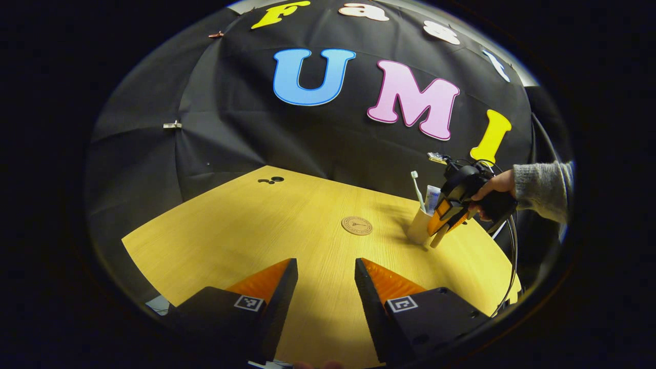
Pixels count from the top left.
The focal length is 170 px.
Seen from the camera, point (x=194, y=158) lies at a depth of 56 centimeters.
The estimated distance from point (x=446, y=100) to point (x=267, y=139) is 80 centimeters.
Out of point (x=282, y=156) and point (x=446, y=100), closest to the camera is point (x=446, y=100).
